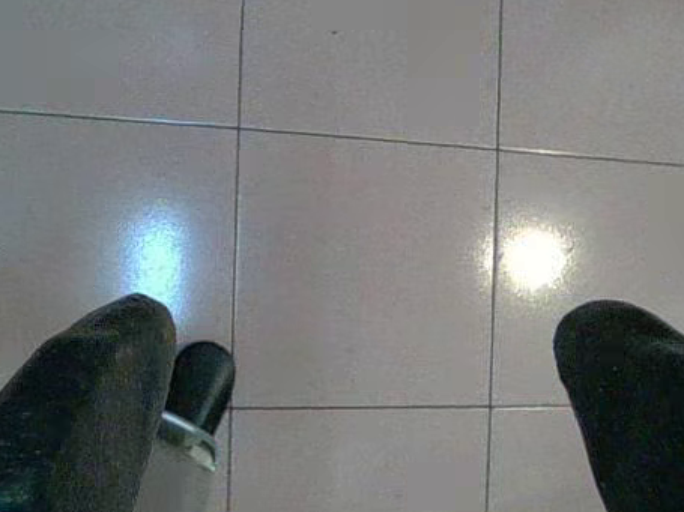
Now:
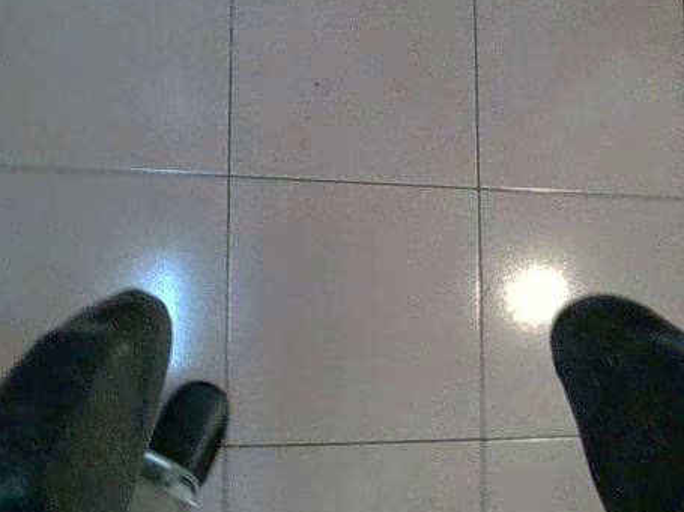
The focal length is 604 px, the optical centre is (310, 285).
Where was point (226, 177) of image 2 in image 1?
[236, 130]
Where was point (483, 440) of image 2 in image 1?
[488, 407]
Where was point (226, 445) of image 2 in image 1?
[232, 406]
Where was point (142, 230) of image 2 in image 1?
[147, 183]
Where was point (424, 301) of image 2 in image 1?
[436, 264]
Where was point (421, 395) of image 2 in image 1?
[429, 360]
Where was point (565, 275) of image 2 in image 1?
[581, 242]
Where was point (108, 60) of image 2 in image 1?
[113, 0]
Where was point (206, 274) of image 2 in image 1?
[214, 230]
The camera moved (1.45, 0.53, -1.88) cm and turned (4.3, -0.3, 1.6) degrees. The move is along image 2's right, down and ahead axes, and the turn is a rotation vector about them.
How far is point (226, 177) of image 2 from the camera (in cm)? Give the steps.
In image 1: (236, 130)
Lens distortion: small
Corrected for the turn = (236, 130) rotated by (-4.3, 0.3, -1.6) degrees = (237, 180)
Shift in x = 237 − 226 = 11 px
Pixels from centre = 237 − 310 = -73 px
Depth = (focal length × move right − pixels from centre × move ahead) ÷ shift = (604 × 1.45 − (-73) × (-1.88)) ÷ 11 = (875.8 − 137.24) ÷ 11 = 738.56 ÷ 11 = 67.1 cm
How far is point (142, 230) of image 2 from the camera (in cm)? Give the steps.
In image 1: (147, 183)
Lens distortion: small
Corrected for the turn = (147, 183) rotated by (-4.3, 0.3, -1.6) degrees = (150, 234)
Shift in x = 150 − 142 = 8 px, too small to triangulate
Estimated depth ≈ 64.6 cm
